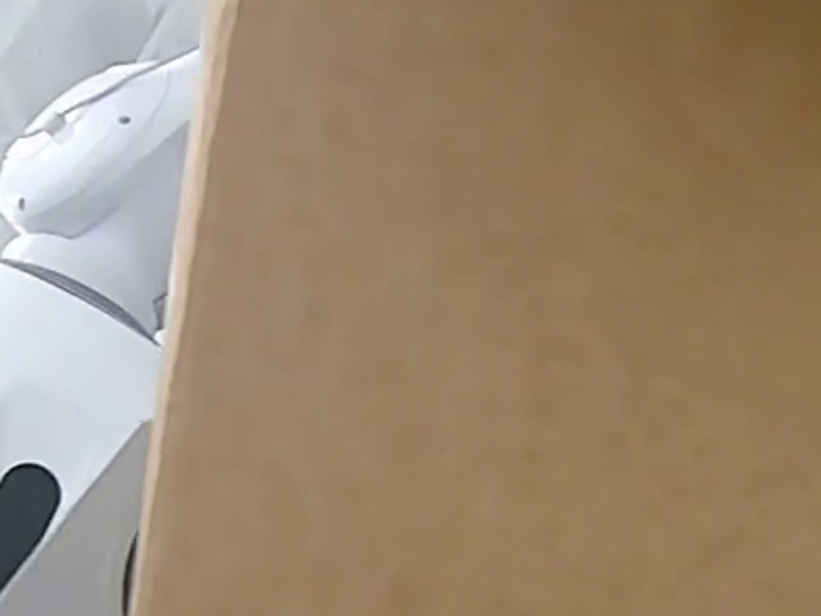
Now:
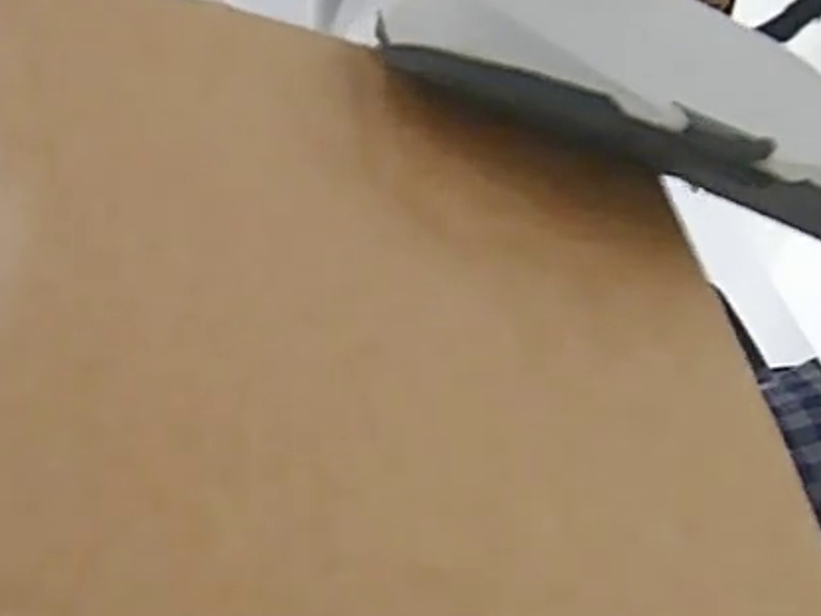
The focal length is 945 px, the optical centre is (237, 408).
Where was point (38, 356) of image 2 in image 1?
moved
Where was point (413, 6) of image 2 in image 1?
moved
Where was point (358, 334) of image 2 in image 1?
moved
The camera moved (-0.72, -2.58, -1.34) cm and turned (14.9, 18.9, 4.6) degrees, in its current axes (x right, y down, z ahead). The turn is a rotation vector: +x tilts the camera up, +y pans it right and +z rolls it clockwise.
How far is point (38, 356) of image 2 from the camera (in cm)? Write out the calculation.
Match in image 1: it moved, so can't triangulate
Estimated depth ≈ 6.9 cm
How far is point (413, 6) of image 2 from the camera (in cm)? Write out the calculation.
Match in image 1: it moved, so can't triangulate
Estimated depth ≈ 9.9 cm
